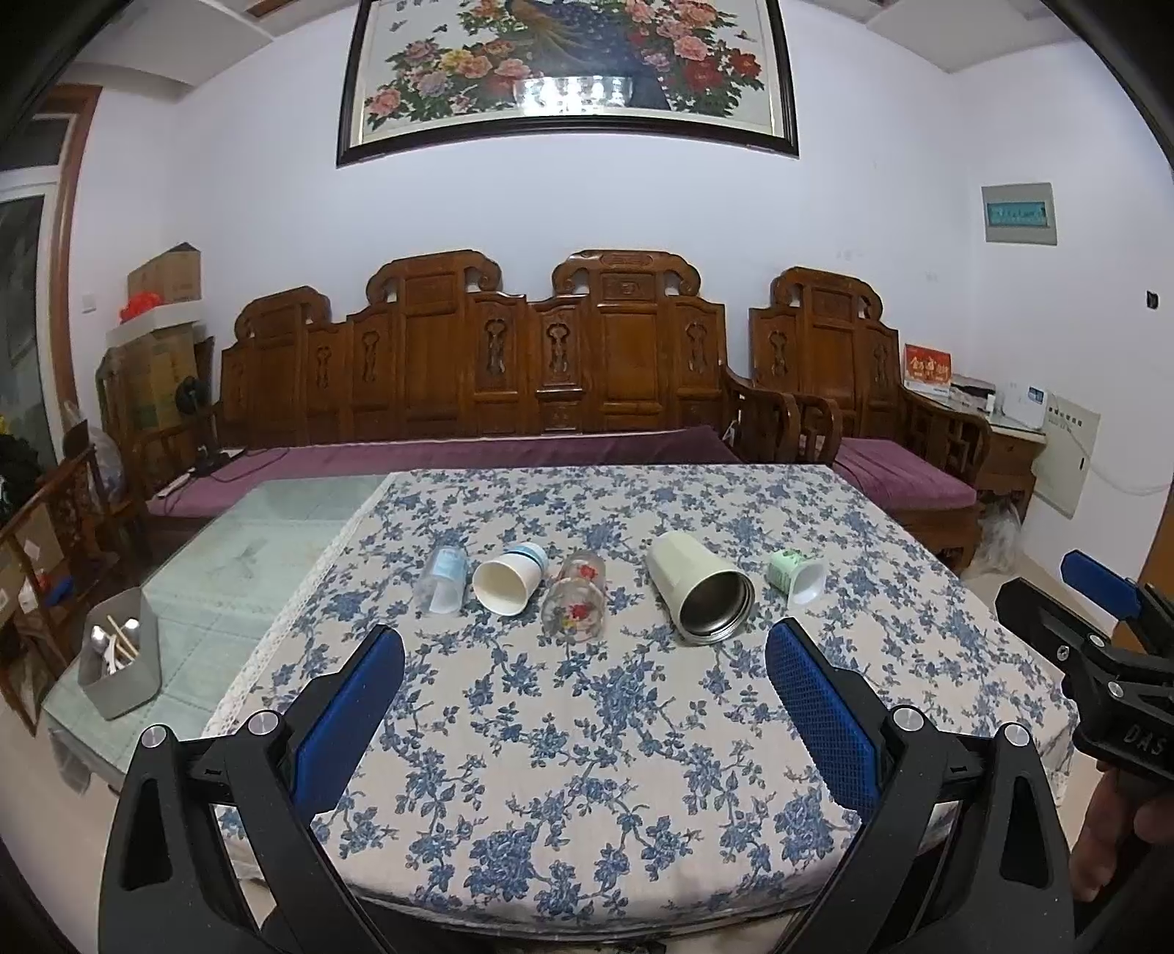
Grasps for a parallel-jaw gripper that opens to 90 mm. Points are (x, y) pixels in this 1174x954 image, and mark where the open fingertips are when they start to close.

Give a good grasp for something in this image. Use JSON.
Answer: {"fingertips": [[418, 590], [475, 576]]}

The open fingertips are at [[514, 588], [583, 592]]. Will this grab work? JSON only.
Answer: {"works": false, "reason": "finger_hits_object"}

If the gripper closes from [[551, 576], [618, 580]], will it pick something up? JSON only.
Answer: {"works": true}

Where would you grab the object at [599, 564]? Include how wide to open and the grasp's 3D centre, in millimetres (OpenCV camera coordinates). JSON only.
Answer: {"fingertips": [[545, 589], [618, 597]], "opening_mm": 85, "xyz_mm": [-6, 106, 505]}

